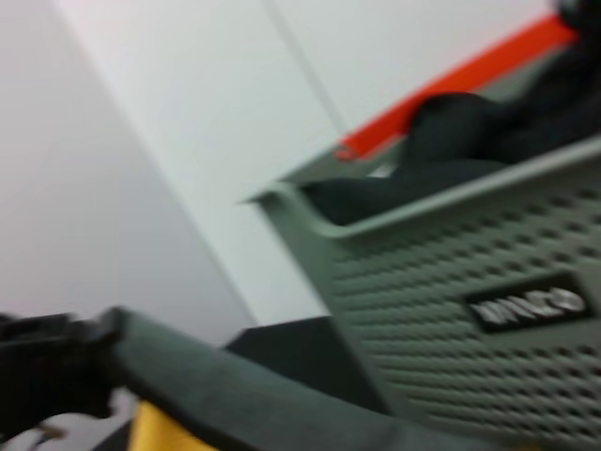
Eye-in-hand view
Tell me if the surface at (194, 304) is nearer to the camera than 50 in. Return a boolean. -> True
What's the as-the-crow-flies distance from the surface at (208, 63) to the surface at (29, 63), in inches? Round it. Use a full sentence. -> The surface at (29, 63) lies at a distance from the surface at (208, 63) of about 11 in.
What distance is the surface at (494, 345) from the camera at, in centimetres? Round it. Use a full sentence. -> From where the picture was taken, the surface at (494, 345) is about 26 cm away.
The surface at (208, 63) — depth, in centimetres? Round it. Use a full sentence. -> The surface at (208, 63) sits 69 cm from the camera.
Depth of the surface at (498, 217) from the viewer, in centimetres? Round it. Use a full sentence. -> From where the picture was taken, the surface at (498, 217) is about 22 cm away.
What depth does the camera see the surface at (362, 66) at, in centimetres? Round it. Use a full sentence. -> From where the picture was taken, the surface at (362, 66) is about 56 cm away.
